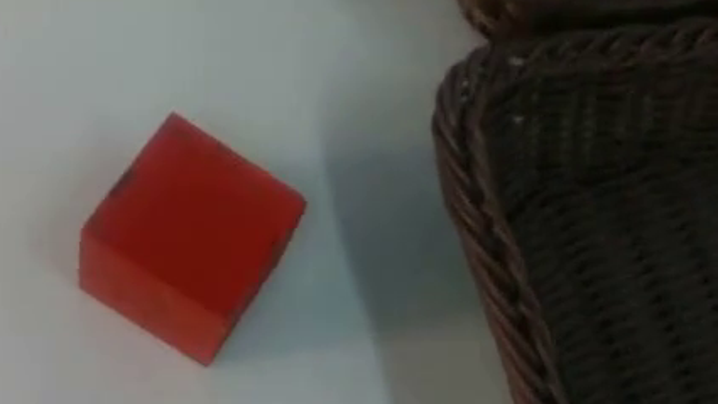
[INFO] the red cube grip opening: 5.1 cm
[INFO] the red cube depth from viewpoint: 30.4 cm
